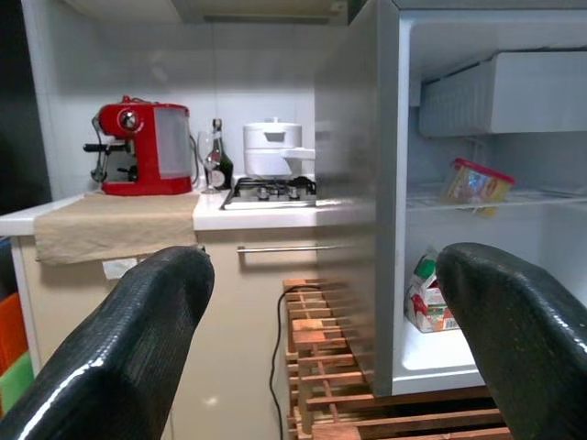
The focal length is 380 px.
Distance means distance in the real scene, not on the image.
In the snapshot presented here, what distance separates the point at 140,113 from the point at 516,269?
1.076 meters

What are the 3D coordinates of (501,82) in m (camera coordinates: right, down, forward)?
(0.269, -0.177, 0.476)

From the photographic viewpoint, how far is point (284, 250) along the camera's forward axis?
819mm

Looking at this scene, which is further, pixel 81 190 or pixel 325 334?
pixel 81 190

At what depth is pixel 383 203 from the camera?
40.3 centimetres

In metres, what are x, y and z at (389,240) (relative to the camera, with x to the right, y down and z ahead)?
(0.106, 0.024, 0.412)

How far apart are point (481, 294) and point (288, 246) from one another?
0.741 m

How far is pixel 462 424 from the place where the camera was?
0.430 metres

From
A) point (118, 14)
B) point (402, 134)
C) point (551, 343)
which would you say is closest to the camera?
point (551, 343)

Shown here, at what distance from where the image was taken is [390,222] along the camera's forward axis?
0.406m

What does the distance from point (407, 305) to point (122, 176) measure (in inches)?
39.18

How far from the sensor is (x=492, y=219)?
60.4 cm

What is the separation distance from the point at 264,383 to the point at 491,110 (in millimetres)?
744

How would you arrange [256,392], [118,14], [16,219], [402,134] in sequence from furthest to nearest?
[118,14] → [256,392] → [16,219] → [402,134]

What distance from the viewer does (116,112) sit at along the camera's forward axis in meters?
0.994

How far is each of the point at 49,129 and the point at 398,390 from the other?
4.107 ft

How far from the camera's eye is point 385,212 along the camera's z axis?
404mm

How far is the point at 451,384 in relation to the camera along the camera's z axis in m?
0.452

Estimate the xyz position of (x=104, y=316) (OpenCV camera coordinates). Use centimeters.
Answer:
(-3.3, 1.7, 6.4)

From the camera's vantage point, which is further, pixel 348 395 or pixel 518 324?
pixel 348 395

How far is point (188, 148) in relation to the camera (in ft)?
3.712

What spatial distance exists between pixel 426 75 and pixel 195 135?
32.58 inches

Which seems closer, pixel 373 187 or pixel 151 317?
pixel 151 317
